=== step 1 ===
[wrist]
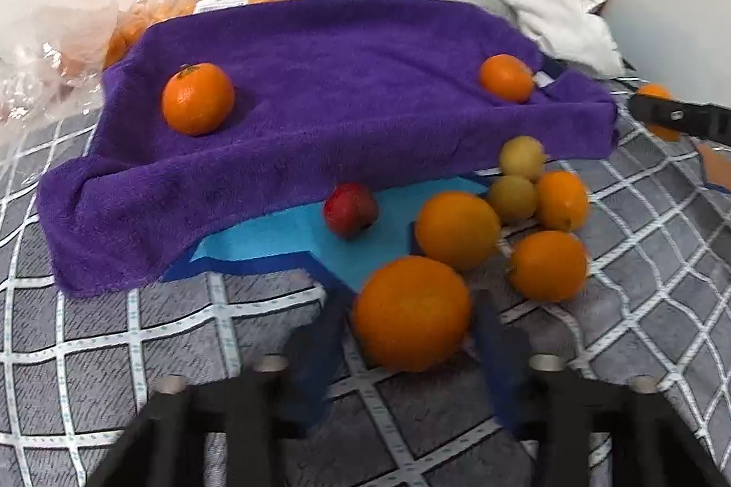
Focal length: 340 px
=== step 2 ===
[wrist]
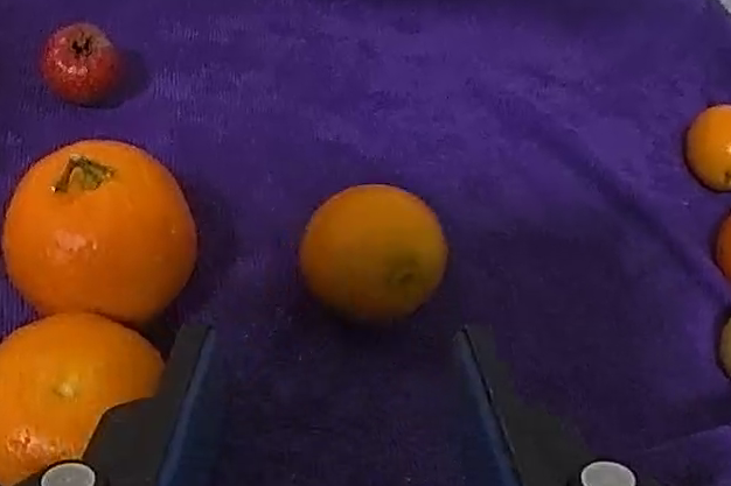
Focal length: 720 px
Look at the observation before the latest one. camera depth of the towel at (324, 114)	7.7in
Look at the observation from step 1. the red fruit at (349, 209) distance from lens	5.4in
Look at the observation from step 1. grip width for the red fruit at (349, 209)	0.9in
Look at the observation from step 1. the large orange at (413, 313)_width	1.6in
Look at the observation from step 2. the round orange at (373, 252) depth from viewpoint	6.4in
